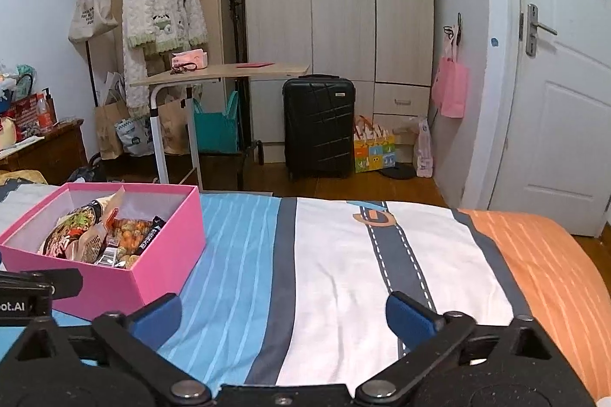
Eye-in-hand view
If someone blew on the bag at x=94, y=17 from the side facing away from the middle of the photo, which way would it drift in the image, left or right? right
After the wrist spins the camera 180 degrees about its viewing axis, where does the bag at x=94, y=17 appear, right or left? right
